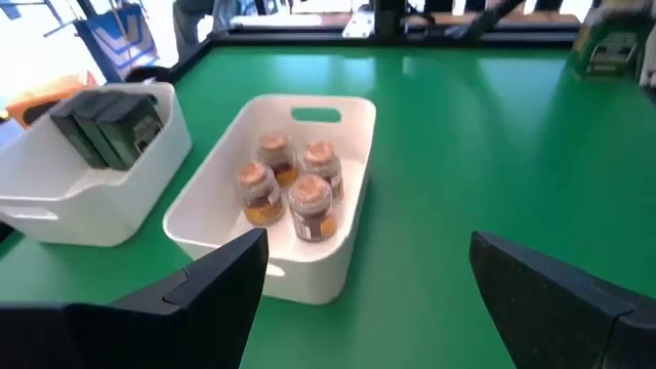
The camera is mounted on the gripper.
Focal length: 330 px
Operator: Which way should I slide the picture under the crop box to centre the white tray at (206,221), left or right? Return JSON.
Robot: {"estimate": "right"}
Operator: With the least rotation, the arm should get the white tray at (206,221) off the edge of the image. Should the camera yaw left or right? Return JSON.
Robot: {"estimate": "right"}
